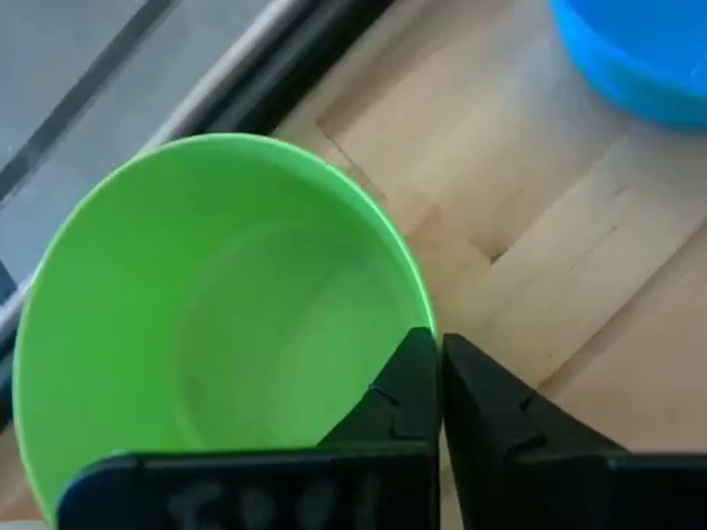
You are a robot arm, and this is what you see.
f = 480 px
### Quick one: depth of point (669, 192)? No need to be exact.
143 millimeters.

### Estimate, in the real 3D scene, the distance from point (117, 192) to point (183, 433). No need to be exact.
82 millimeters.

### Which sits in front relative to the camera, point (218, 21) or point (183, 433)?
Point (183, 433).

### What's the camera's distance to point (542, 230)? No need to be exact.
155 millimeters.

